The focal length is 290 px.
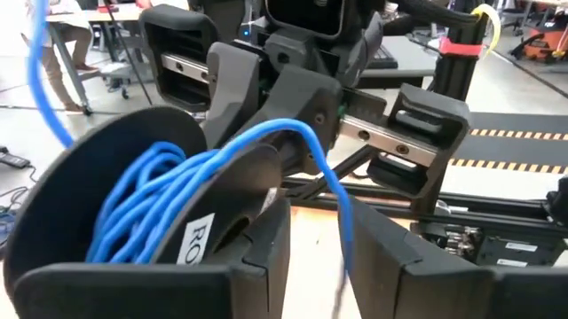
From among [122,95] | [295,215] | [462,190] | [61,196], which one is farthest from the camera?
[122,95]

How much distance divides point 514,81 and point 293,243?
3.832 m

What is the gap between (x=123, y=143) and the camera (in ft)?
0.240

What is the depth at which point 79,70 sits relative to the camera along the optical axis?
2814mm

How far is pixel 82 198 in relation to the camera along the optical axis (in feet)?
0.216

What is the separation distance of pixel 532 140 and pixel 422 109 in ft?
8.574

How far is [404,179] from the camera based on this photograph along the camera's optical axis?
163 mm

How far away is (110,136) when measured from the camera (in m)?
0.069

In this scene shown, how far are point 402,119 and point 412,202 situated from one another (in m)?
0.432

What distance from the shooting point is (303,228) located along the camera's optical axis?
0.535 meters

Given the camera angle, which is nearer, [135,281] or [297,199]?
[135,281]

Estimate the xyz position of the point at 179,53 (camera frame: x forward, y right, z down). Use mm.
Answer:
(184, -68, -70)

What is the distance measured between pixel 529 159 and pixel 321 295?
213.0 cm

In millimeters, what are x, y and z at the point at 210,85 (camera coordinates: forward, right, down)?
(162, -43, -43)

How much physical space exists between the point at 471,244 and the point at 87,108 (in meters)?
3.396

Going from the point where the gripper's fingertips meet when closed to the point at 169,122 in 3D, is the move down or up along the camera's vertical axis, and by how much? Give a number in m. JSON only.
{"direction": "up", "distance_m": 0.031}

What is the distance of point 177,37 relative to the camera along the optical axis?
0.575 ft

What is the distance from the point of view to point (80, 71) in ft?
9.252

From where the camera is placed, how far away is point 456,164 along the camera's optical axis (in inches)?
73.28

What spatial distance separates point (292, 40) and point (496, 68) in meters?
4.533

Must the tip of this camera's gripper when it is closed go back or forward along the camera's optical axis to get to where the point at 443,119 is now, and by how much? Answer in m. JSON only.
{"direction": "forward", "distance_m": 0.024}

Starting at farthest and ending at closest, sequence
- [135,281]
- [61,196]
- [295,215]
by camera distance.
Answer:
[295,215]
[61,196]
[135,281]

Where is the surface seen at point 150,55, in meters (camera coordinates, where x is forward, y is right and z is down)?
(0.181, -0.086, -0.068)

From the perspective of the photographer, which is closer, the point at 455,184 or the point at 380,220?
the point at 380,220

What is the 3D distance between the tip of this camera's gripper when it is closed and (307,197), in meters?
0.468

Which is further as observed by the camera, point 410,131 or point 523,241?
point 523,241

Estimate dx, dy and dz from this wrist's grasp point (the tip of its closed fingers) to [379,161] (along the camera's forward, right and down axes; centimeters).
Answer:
(5.9, 4.4, -1.9)
